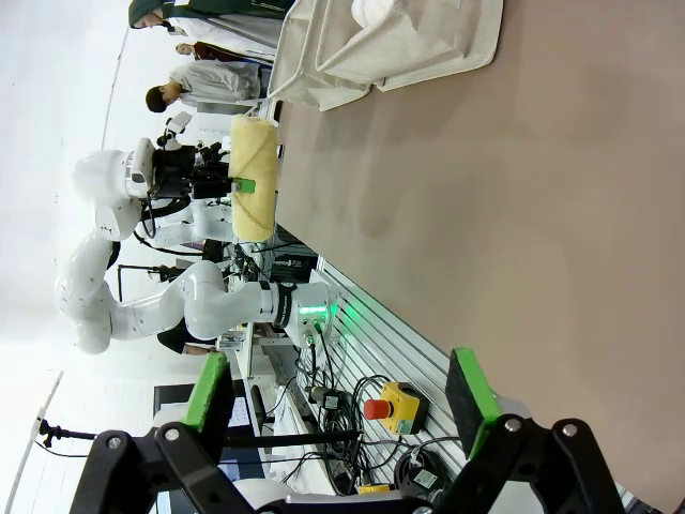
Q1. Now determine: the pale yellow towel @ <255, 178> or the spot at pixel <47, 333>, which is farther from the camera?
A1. The spot at pixel <47, 333> is further.

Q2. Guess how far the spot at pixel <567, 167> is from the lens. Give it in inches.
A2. Depth: 11.1 inches.

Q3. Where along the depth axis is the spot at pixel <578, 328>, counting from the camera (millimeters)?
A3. It's 265 millimeters away.

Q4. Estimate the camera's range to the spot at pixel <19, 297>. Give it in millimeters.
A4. 4222 millimeters, roughly.

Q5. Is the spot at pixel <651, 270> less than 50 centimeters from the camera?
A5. Yes.

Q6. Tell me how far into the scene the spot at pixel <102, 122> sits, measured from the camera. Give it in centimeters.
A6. I'd estimate 446.2 centimeters.

